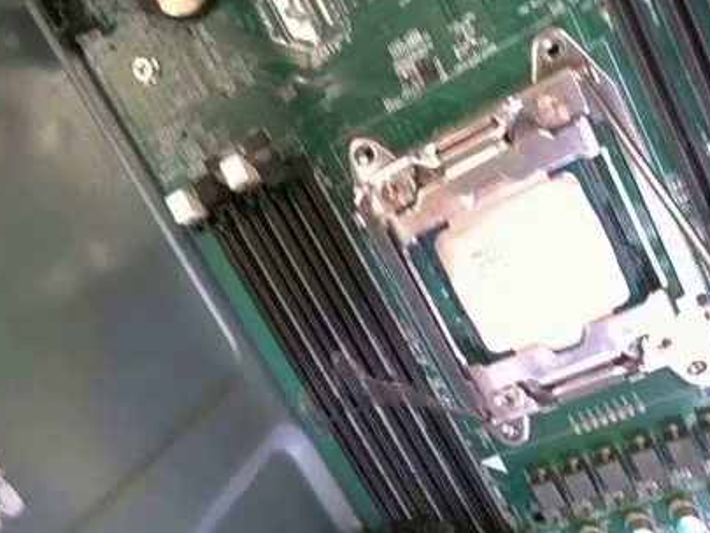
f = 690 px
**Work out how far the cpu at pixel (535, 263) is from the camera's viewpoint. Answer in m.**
Approximately 0.185 metres

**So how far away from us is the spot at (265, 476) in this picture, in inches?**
Approximately 8.2 inches

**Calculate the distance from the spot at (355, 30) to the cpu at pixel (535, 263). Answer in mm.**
Approximately 79 millimetres

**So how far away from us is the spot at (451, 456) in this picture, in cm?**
Approximately 21.4 centimetres

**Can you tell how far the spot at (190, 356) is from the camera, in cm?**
Approximately 20.0 centimetres

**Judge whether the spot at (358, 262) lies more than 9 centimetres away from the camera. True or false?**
True

